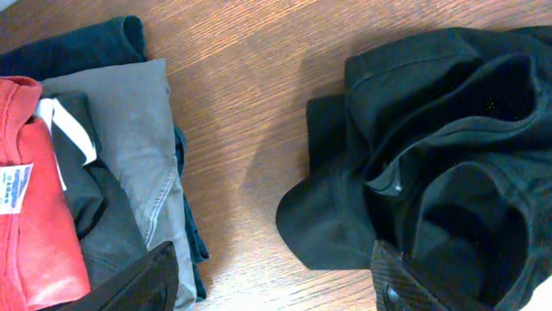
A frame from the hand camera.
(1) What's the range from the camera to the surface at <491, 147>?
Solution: 18.7 cm
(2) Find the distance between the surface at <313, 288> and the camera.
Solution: 27.9 cm
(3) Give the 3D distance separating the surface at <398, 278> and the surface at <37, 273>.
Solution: 24.2 cm
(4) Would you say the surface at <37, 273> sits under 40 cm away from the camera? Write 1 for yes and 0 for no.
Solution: 1
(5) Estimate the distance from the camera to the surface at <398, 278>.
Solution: 7.6 cm
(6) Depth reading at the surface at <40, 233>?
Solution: 19.9 cm
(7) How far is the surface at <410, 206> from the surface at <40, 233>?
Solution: 26.4 cm
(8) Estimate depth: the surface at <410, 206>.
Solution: 19.5 cm
